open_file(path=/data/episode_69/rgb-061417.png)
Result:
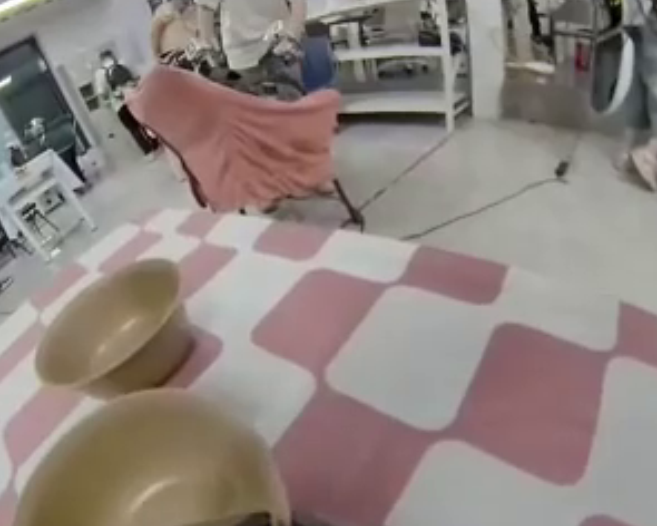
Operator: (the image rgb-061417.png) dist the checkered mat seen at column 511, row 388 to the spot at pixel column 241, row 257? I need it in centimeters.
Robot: 22.8 centimetres
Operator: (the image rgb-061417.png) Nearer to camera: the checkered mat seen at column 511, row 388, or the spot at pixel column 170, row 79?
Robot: the checkered mat seen at column 511, row 388
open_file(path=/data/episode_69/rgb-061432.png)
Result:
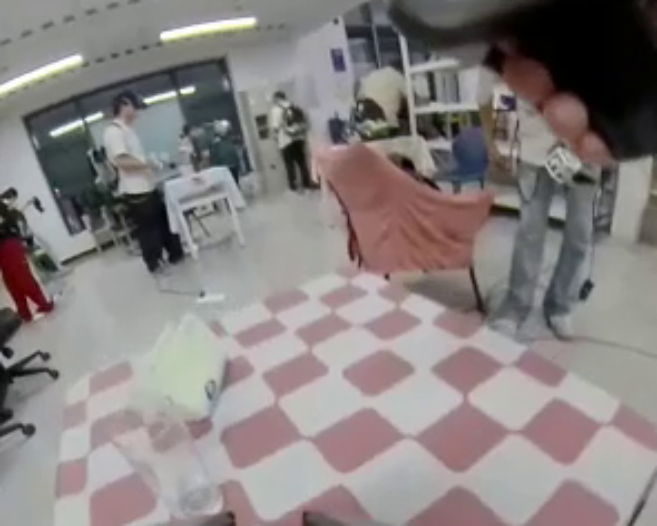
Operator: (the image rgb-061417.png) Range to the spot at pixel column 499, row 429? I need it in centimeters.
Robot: 13.4 centimetres
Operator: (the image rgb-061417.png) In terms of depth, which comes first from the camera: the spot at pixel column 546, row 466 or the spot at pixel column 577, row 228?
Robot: the spot at pixel column 546, row 466
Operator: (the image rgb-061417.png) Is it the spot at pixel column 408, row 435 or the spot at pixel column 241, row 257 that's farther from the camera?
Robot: the spot at pixel column 241, row 257
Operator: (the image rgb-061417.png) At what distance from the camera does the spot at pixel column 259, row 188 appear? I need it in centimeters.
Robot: 129.5 centimetres
